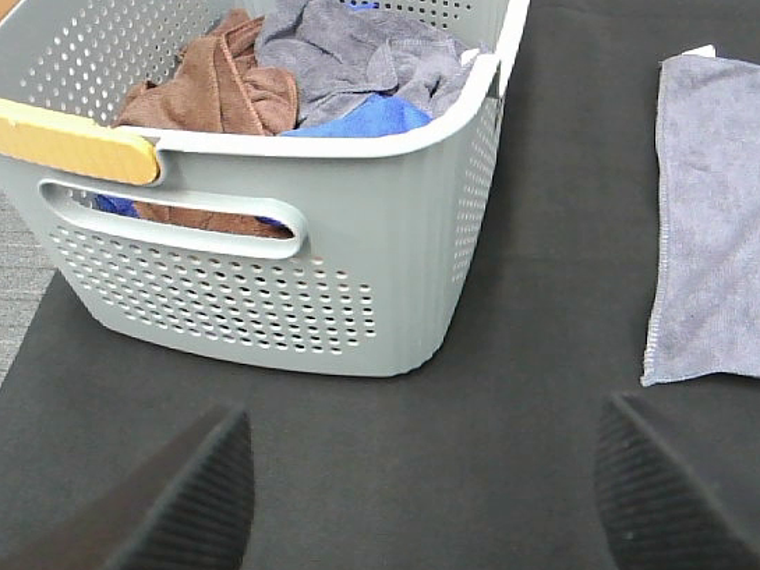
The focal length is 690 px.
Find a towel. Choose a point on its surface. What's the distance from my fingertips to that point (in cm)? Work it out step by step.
Where the fingertips would meet: pixel (418, 448), depth ≈ 12.1 cm
Towel: pixel (347, 55), depth ≈ 52.5 cm
Forward = object depth − fingertip depth = 52.5 − 12.1 = 40.4 cm
Right of the fingertips ≈ -5.4 cm
Down from the fingertips ≈ -19.4 cm
Distance = √(forward² + right² + down²) = √(40.4² + (-5.4)² + (-19.4)²) = 45.1 cm
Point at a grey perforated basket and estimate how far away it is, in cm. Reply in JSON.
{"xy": [354, 297], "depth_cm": 33.1}
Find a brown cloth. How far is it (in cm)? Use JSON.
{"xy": [218, 92], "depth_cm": 48.0}
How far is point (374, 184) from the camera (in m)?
0.267
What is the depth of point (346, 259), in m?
0.308
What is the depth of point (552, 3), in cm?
68.0
